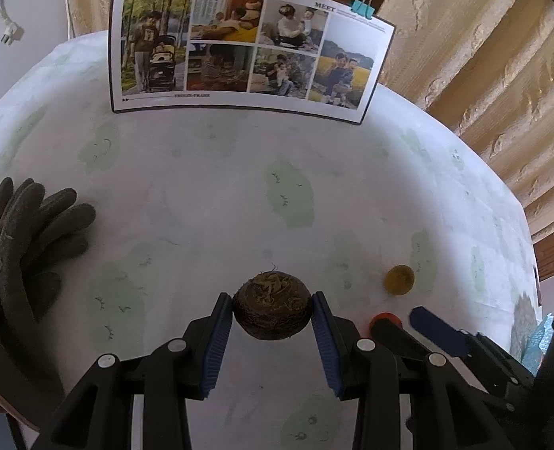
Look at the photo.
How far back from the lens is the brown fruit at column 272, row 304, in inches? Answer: 4.2
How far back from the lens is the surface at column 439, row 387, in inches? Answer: 1.9
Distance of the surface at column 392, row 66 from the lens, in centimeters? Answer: 46.0
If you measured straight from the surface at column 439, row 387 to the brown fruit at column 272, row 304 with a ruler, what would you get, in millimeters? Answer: 79
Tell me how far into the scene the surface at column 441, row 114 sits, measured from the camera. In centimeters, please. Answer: 51.8
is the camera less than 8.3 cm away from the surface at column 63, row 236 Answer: no
